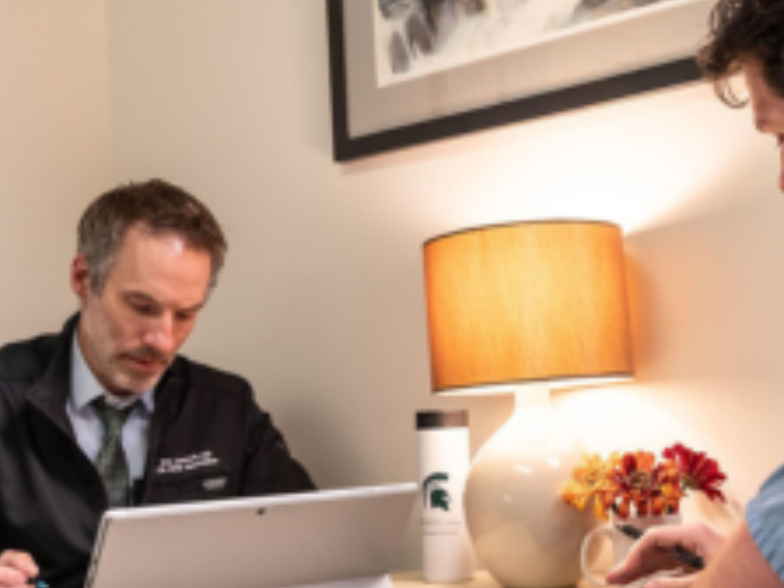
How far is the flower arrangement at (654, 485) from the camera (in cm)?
158.3
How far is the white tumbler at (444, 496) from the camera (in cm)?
175.4
